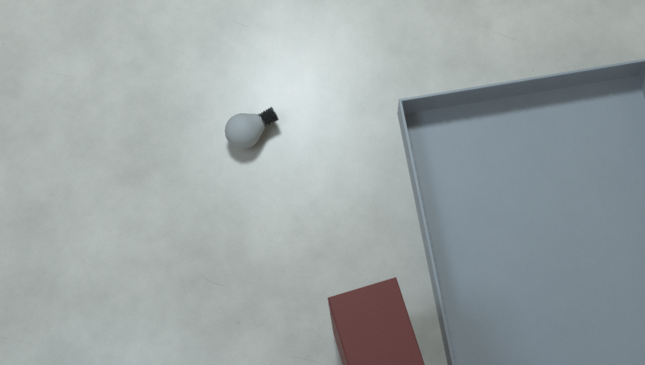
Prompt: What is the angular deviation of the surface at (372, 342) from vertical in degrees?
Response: 90

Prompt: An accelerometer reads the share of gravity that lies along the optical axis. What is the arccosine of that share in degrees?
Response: 18

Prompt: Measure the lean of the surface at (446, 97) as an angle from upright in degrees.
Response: 0

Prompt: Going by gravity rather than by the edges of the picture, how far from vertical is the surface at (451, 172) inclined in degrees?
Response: 90

